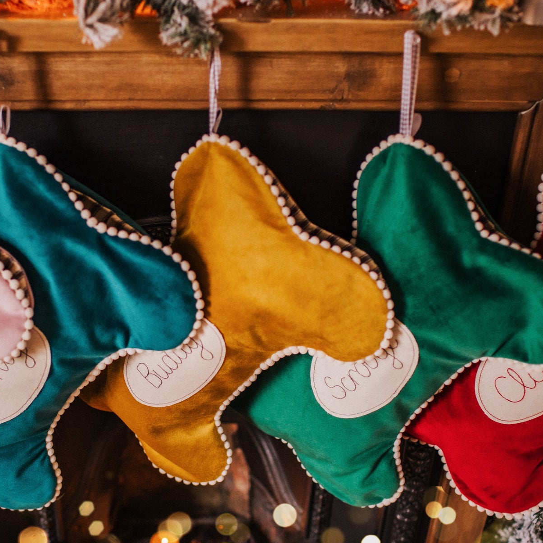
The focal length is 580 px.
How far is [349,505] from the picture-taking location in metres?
1.27

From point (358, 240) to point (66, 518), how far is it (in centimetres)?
93

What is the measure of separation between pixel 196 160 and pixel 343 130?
20 centimetres

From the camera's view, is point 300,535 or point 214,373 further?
point 300,535

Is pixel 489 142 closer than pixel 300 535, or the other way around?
pixel 489 142

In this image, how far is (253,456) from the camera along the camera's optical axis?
1.33 m

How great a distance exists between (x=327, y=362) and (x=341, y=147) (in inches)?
11.4

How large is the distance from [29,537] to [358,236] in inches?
39.5

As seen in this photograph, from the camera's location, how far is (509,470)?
33.3 inches

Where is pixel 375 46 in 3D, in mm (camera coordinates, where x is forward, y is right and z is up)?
(667, 120, 260)

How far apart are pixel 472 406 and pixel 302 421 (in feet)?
0.80

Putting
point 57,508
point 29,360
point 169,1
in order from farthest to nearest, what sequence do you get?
point 57,508
point 29,360
point 169,1

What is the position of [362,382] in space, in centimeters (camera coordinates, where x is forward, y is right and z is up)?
(77, 12, -15)

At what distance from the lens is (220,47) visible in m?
0.67

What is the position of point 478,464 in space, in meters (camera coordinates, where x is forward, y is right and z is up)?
(0.86, 0.30, -0.28)

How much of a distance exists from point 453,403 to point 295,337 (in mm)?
271

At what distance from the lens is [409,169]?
665 mm

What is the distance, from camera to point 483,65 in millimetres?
708

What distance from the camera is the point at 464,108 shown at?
74 cm

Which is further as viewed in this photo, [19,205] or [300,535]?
[300,535]

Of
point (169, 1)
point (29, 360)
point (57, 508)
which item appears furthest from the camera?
point (57, 508)

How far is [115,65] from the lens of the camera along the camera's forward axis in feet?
2.27

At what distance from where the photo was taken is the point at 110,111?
74 centimetres
